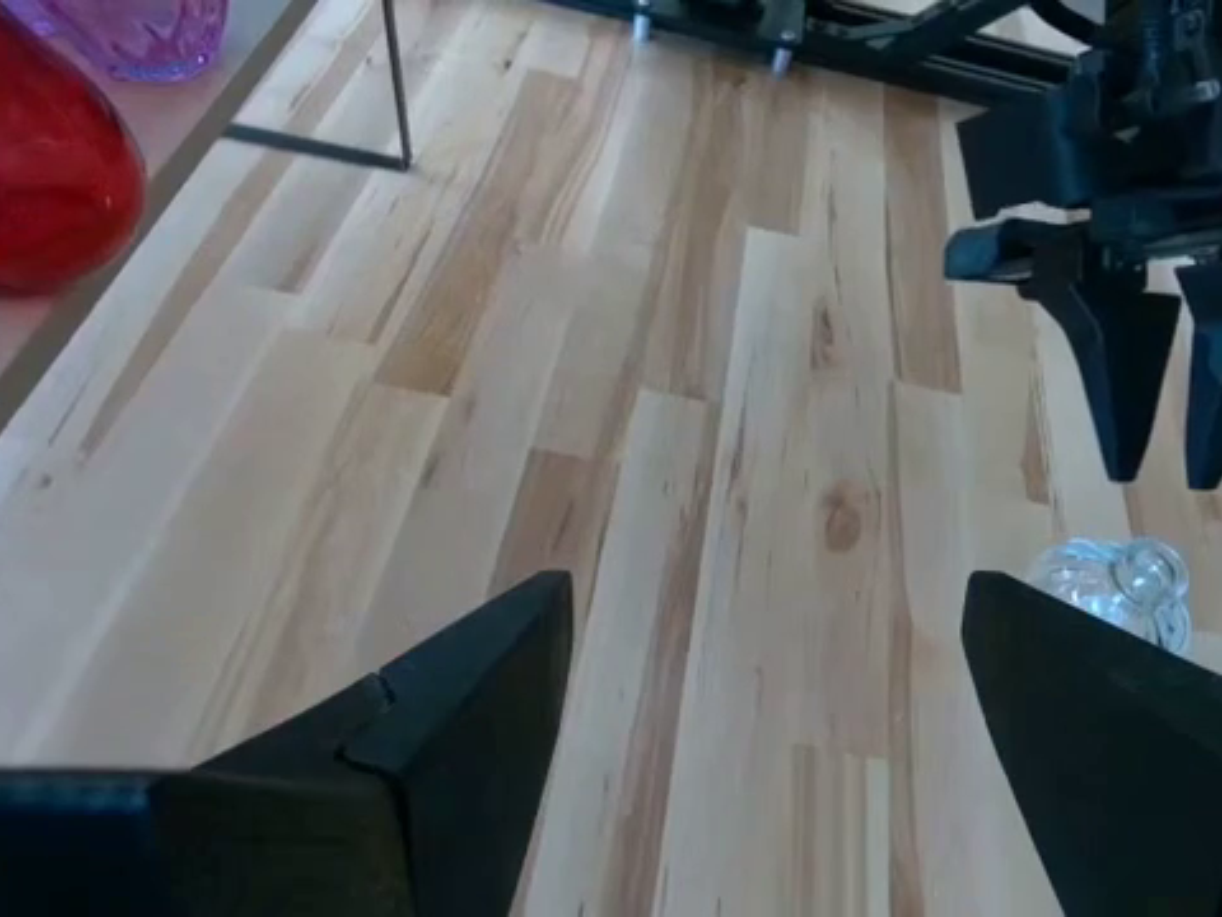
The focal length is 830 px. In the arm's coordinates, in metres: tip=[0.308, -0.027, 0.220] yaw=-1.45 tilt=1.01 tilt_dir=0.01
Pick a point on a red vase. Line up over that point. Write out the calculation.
Red vase: at (14, 154)
Spot straight below the gripper: (629, 909)
Gap right in the picture ≈ -0.170 m
Gap up in the picture ≈ 0.125 m
Picture right, in the arm's axes = (cos(yaw), sin(yaw)) = (cos(-1.45), sin(-1.45)) = (0.121, -0.993)
Picture up, in the arm's axes = (-sin(yaw), cos(yaw)) = (0.993, 0.121)
Move = gap right * picture right + gap up * picture up = -0.170 * (0.121, -0.993) + 0.125 * (0.993, 0.121) = (0.104, 0.184) m
Target = tip + move = (0.308, -0.027) + (0.104, 0.184) = (0.412, 0.157) m
Length of the move = sqrt(0.104^2 + 0.184^2) = 0.211 m
Lined up before the move (within 0.02 m)? 0.211 >= 0.02, so no
